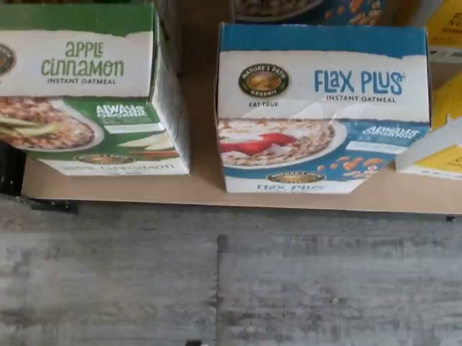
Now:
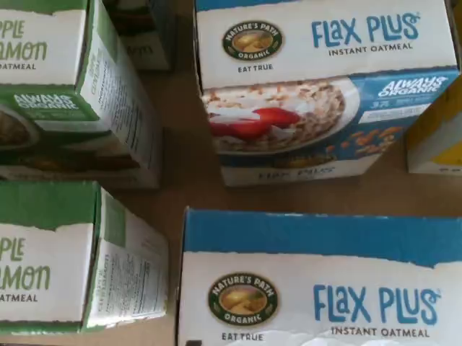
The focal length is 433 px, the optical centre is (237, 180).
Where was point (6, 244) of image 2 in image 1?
[90, 47]
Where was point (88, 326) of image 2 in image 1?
[152, 104]
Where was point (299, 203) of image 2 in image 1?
hidden
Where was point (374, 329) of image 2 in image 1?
[356, 98]
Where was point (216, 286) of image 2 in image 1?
[244, 74]
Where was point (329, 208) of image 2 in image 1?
hidden
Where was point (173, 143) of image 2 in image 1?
[192, 35]
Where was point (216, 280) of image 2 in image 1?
[244, 70]
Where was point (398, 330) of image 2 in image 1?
[373, 99]
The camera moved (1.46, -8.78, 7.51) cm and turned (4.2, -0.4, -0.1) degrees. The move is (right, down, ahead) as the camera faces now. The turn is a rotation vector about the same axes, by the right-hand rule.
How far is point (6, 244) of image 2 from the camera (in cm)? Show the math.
Same point in image 1: (90, 47)
Lens distortion: small
Corrected for the turn = (90, 47) rotated by (-4.2, 0.4, 0.1) degrees = (96, 81)
Disparity in y = 81 - 244 = -163 px
Pixels from centre = 81 - 180 = -99 px
Depth = (focal length * move down - pixels from centre * move ahead) / disparity = (433 * (-8.78) - (-99) * 7.51) / (-163) = (-3801.74 - (-743.49)) / (-163) = -3058.25 / (-163) = 18.8 cm
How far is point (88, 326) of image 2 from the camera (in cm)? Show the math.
Same point in image 1: (152, 104)
Lens distortion: small
Corrected for the turn = (152, 104) rotated by (-4.2, 0.4, 0.1) degrees = (156, 136)
Disparity in y = 136 - 326 = -190 px
Pixels from centre = 136 - 180 = -44 px
Depth = (focal length * move down - pixels from centre * move ahead) / disparity = (433 * (-8.78) - (-44) * 7.51) / (-190) = (-3801.74 - (-330.44)) / (-190) = -3471.3 / (-190) = 18.3 cm
